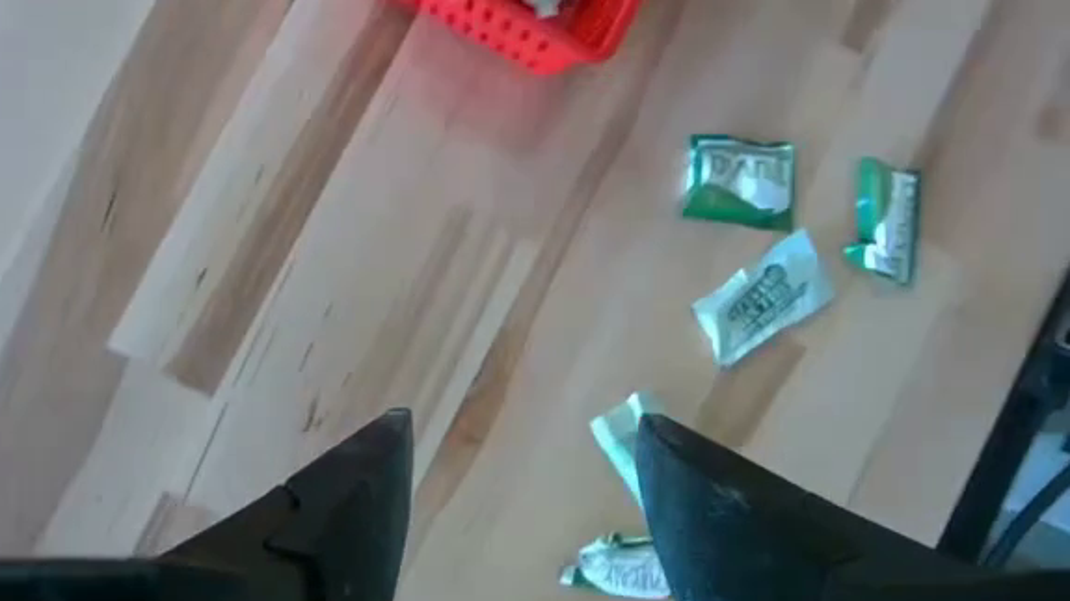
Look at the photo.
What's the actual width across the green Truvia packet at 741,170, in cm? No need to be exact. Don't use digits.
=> three centimetres
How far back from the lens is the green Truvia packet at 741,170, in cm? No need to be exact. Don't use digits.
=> twenty-five centimetres
